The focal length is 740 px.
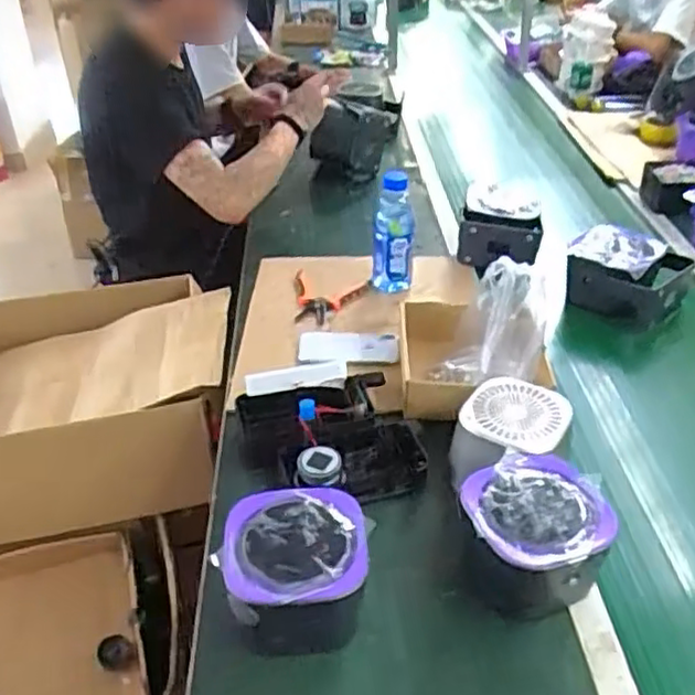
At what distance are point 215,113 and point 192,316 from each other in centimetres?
71.2

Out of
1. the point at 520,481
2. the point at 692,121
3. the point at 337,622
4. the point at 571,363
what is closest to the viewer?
the point at 337,622

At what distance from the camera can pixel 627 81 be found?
2319 millimetres

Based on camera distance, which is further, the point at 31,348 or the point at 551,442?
the point at 31,348

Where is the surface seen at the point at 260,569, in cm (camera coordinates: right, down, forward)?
(-8.3, 21.3, 70.9)

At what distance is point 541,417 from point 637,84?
176.3cm

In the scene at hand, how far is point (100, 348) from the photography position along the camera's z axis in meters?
1.39

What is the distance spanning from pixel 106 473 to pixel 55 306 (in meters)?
0.42

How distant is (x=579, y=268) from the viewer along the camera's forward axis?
1231mm

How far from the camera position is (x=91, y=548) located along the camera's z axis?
1.21 metres

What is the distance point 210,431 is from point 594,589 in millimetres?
599

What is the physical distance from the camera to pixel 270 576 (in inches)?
27.70

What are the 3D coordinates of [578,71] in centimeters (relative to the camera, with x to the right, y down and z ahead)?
(71.3, -85.2, 227.9)

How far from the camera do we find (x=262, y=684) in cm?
73.6

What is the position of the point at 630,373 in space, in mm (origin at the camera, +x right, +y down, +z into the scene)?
(496, 45, 1295)

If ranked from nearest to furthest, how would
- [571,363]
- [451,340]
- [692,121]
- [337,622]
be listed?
[337,622], [451,340], [571,363], [692,121]

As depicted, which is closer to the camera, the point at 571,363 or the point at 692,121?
the point at 571,363

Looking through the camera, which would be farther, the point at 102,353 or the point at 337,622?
the point at 102,353

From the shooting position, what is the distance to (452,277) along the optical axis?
145.4 cm

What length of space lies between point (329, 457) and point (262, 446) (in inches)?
5.31

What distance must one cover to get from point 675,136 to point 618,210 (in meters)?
0.34

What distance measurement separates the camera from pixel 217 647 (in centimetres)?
77.3

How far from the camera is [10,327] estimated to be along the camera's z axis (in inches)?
55.49
